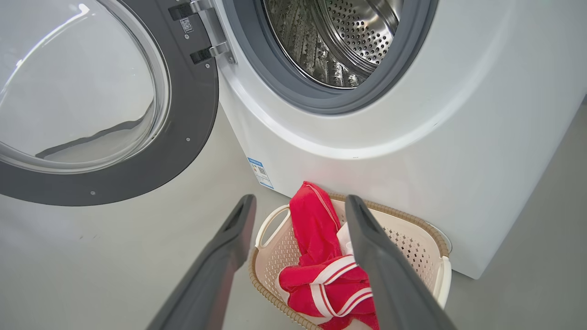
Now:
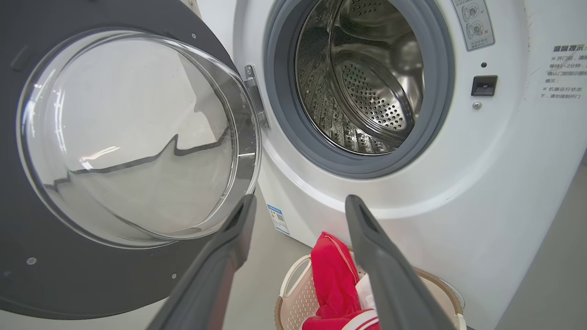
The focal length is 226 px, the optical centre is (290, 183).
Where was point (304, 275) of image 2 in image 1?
[283, 225]
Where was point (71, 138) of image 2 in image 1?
out of view
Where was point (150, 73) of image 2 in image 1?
out of view
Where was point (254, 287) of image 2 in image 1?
hidden
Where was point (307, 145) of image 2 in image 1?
[280, 80]
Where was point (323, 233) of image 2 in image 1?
[304, 182]
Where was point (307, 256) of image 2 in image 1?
[285, 206]
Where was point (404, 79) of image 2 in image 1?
[396, 1]
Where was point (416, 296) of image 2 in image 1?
on the gripper
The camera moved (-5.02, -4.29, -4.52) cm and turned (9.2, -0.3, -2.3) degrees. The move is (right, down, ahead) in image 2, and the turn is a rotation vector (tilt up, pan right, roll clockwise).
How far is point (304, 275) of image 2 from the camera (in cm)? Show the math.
Same point in image 1: (283, 225)
Lens distortion: small
With the camera's turn undone = (283, 225) rotated by (-9.2, 0.3, 2.3) degrees = (281, 264)
Disparity in x = 281 - 304 = -23 px
Pixels from centre = 281 - 290 = -9 px
Depth = (focal length × move right - pixels from centre × move ahead) / disparity = (226 × (-5.02) - (-9) × (-4.52)) / (-23) = (-1134.52 - 40.68) / (-23) = -1175.2 / (-23) = 51.1 cm
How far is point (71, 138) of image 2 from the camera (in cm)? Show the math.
Same point in image 1: out of view, so can't triangulate
Depth ≈ 24.5 cm
